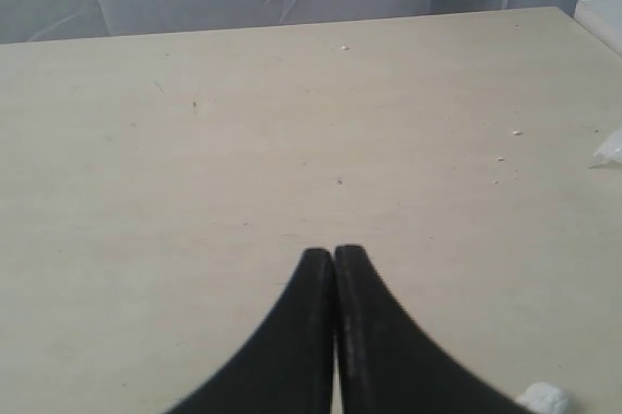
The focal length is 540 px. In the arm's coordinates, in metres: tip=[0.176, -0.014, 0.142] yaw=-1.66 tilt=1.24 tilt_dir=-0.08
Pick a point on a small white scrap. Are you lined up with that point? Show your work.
Small white scrap: pixel (543, 402)
Going straight down, the gripper lands: below the picture
Error right in the picture: about 0.102 m
Error up in the picture: about 0.049 m
Picture right, in the arm's axes = (cos(yaw), sin(yaw)) = (cos(-1.66), sin(-1.66)) = (-0.089, -0.996)
Picture up, in the arm's axes = (-sin(yaw), cos(yaw)) = (0.996, -0.089)
Move = error right * picture right + error up * picture up = 0.102 * (-0.089, -0.996) + 0.049 * (0.996, -0.089) = (0.040, -0.106) m
Target = tip + move = (0.176, -0.014) + (0.040, -0.106) = (0.216, -0.120) m
Distance to move = sqrt(0.040^2 + (-0.106)^2) = 0.113 m
Lined up (within 0.02 m)? 0.113 >= 0.02, so no
